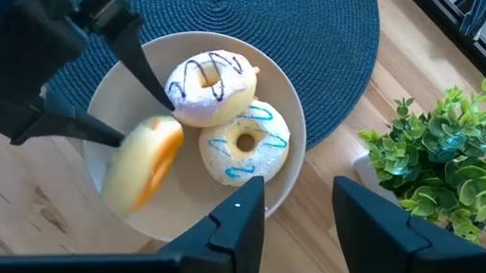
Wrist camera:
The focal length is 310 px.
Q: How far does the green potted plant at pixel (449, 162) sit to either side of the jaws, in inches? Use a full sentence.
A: The off-center distance of the green potted plant at pixel (449, 162) from the gripper centerline is 4.3 inches right.
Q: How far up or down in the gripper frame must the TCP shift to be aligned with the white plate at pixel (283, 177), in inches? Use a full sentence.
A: The gripper's vertical error to the white plate at pixel (283, 177), expressed in its own frame, is 3.3 inches down.
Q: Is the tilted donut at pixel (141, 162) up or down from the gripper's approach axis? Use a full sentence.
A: In the gripper's frame, the vertical direction toward the tilted donut at pixel (141, 162) is down.
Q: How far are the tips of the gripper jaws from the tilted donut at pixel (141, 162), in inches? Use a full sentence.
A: The Euclidean distance from the gripper fingertips to the tilted donut at pixel (141, 162) is 6.0 inches.
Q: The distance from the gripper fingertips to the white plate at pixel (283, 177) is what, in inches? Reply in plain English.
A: Straight-line range from the fingertips to the white plate at pixel (283, 177): 7.2 inches.
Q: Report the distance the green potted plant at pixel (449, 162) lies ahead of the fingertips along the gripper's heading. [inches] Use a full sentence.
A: The forward distance from the fingertips along the approach axis to the green potted plant at pixel (449, 162) is 3.7 inches.
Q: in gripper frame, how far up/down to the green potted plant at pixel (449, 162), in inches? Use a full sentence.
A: The up/down offset of the green potted plant at pixel (449, 162) from the tool axis, in the gripper's own frame, is 1.4 inches down.
